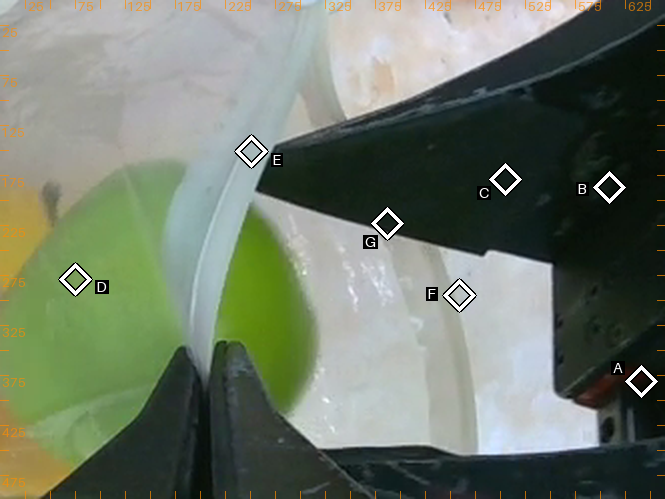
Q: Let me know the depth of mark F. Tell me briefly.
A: About 44.4cm from the camera.
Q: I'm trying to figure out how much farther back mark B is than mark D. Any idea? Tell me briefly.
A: Mark B is farther by 3.3cm.
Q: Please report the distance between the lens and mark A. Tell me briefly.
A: That's 18.9cm.
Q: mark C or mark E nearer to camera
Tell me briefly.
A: Mark E is the nearer one.
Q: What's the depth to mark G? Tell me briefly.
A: Close to 21.8cm.
